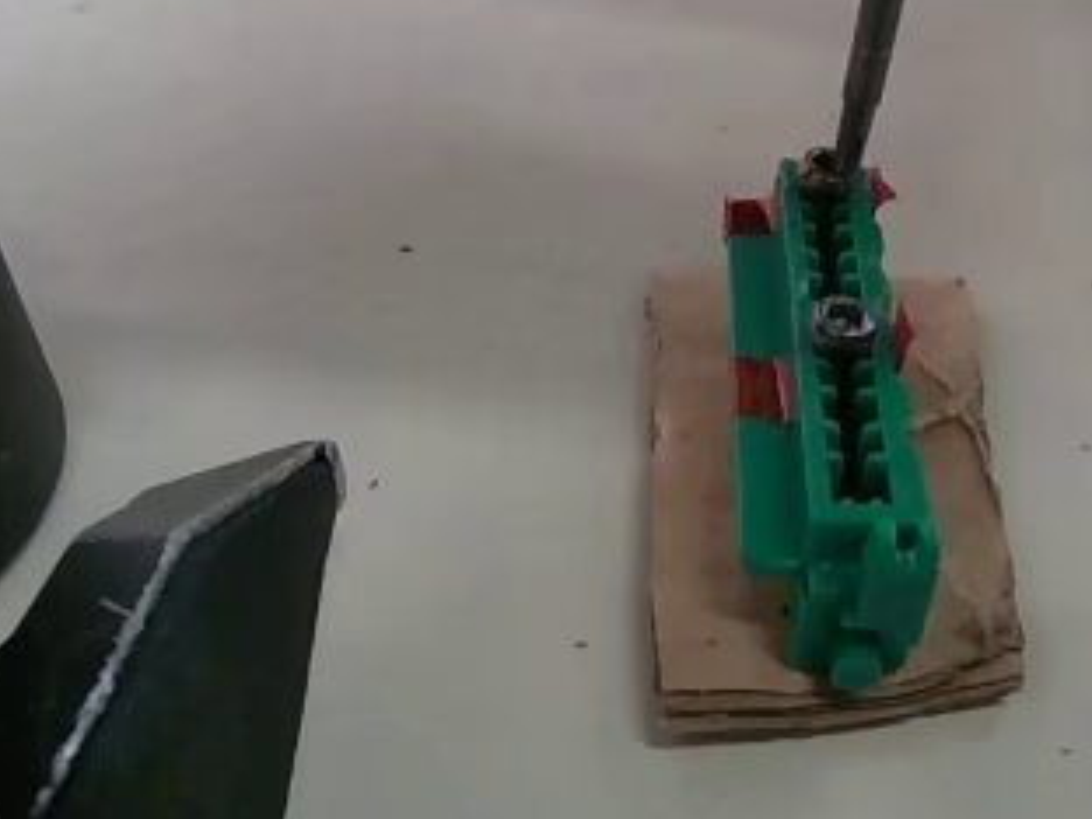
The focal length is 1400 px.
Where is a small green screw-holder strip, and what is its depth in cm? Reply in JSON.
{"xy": [827, 474], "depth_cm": 9.7}
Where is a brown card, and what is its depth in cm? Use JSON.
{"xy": [726, 684], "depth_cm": 9.7}
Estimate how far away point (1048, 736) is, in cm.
9.8
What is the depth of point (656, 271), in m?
0.135
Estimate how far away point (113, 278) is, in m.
0.131
